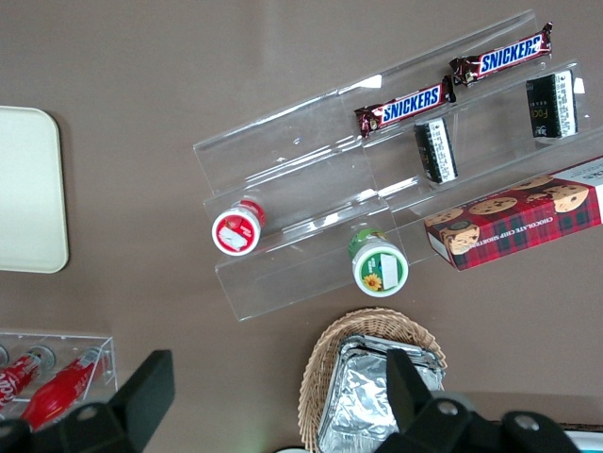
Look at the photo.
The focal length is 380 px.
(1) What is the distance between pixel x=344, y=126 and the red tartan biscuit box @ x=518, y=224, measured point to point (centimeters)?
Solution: 27.9
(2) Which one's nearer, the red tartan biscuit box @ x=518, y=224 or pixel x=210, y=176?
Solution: red tartan biscuit box @ x=518, y=224
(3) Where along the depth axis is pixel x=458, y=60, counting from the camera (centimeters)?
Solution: 48.5
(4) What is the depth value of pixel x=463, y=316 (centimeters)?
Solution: 62.6
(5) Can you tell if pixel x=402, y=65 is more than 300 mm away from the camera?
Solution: yes
